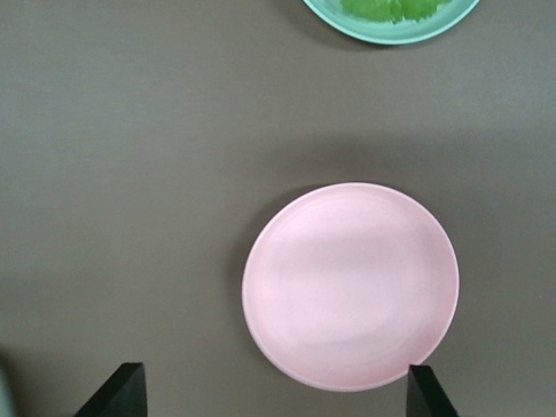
Would a 200 millimetres advance of the TCP along its approach vector fall short of the pale pink plate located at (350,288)?
=> yep
Side offset from my fingertips to the pale pink plate? A rough figure will do. Don't use digits.
=> right fifty-four millimetres
